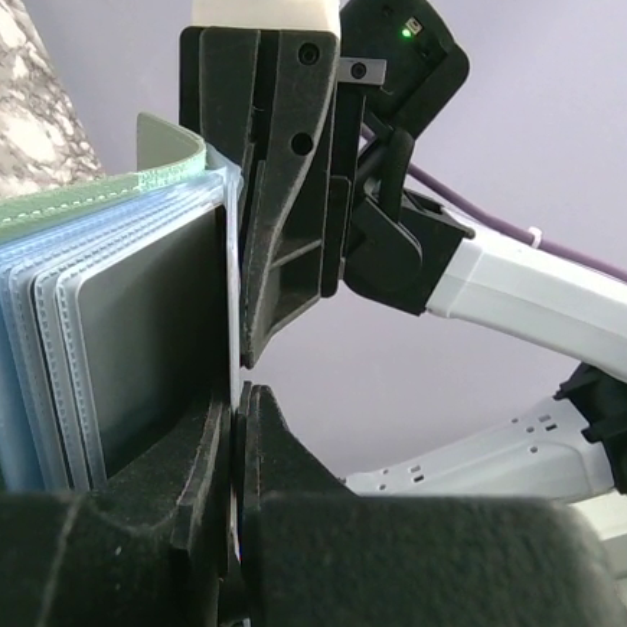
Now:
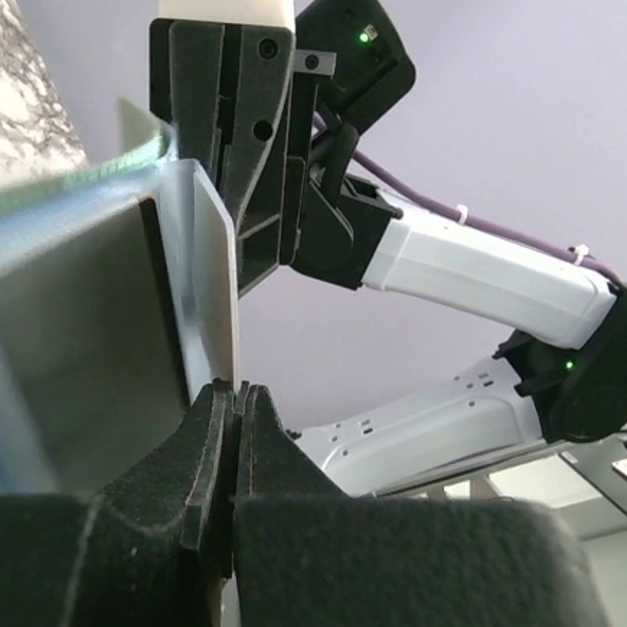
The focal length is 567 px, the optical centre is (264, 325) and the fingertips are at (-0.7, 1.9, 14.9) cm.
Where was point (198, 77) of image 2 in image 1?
[229, 86]
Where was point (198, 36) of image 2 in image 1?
[231, 42]
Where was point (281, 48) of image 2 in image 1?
[324, 53]
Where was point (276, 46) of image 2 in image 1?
[317, 52]
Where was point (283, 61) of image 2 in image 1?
[325, 66]
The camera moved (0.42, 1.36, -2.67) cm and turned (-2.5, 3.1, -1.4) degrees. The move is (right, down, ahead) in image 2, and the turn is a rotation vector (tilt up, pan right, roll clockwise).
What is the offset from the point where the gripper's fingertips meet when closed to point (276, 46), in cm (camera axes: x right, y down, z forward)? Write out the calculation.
Same point in image 1: (317, 52)
Lens distortion: too large to triangulate
Estimated depth ≈ 21.4 cm
Right of the camera = (x - centre x) × depth / focal length = (276 - 264) × 21.4 / 567 = 0.5 cm
Down from the camera = (y - centre y) × depth / focal length = (46 - 325) × 21.4 / 567 = -10.5 cm
Offset = (right, down, depth) - fingertips = (0.5, -10.5, 21.4) - (-0.7, 1.9, 14.9) = (1.2, -12.4, 6.5) cm
Between the fingers? no
